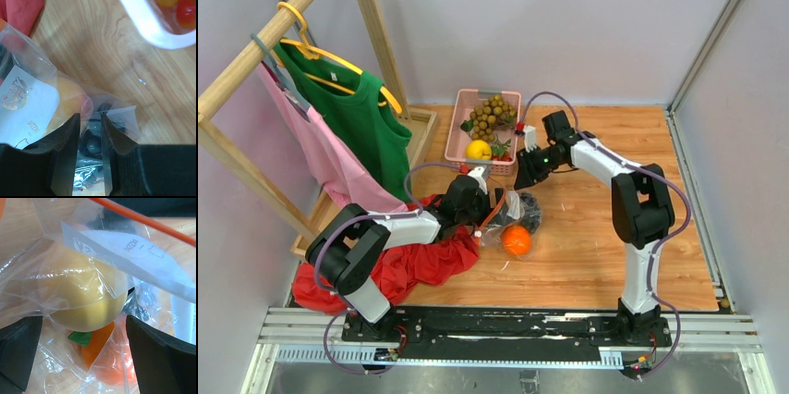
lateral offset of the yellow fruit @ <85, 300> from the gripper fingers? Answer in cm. 0.2 centimetres right
